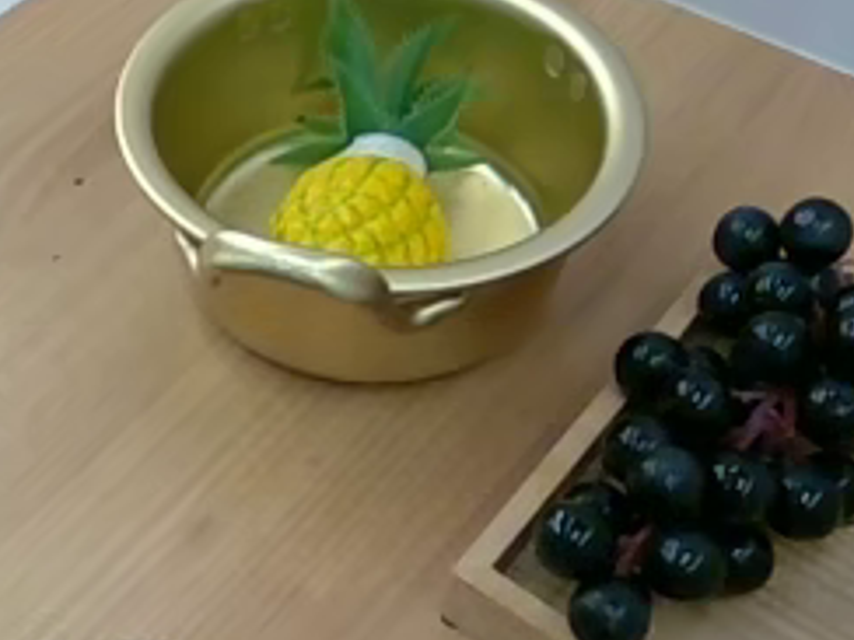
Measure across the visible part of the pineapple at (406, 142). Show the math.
Physical span ≈ 6.1 cm
Endpoints: (311, 115), (469, 160)
Span in the image = √((469 − 311)² + (160 − 115)²) = 164 px
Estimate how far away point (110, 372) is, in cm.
44.9
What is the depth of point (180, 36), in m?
0.457
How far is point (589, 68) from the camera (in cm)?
44.0
